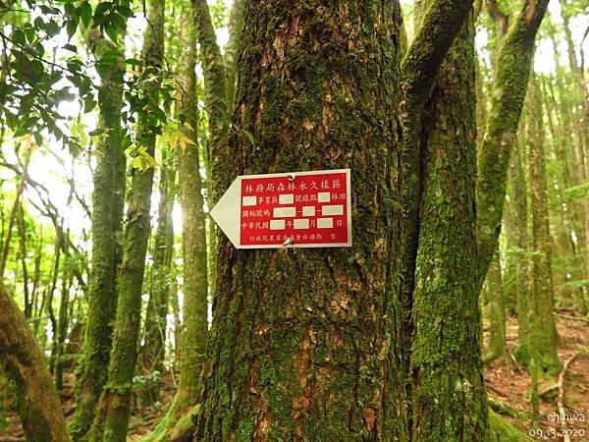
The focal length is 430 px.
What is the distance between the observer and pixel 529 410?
21.0 feet

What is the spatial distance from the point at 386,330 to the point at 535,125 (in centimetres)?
784

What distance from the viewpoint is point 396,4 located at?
176cm

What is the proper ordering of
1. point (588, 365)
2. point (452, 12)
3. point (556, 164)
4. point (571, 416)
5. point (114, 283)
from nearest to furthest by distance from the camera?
point (452, 12), point (114, 283), point (571, 416), point (588, 365), point (556, 164)

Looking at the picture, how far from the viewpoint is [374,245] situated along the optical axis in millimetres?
1356

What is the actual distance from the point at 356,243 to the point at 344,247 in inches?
1.7

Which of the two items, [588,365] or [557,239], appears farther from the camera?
[557,239]

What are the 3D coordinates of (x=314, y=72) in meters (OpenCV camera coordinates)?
(0.07, -0.49, 1.41)

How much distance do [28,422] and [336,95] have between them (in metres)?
2.67

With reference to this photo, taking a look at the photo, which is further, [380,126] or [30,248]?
[30,248]

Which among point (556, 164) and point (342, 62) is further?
point (556, 164)

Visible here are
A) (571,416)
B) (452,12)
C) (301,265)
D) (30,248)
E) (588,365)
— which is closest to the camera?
(301,265)

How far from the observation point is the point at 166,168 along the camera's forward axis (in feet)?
28.3

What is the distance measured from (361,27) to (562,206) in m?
18.3

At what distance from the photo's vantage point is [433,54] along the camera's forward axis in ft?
9.50

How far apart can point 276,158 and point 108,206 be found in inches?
165

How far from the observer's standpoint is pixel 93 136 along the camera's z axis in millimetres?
1920

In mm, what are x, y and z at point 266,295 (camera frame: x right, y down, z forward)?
(-87, 230, 1336)

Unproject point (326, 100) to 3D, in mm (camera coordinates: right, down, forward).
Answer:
(104, -391, 1396)

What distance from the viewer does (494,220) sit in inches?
132

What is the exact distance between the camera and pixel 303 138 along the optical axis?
4.57ft

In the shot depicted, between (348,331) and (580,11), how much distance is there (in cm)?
1068

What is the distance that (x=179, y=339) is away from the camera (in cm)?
937
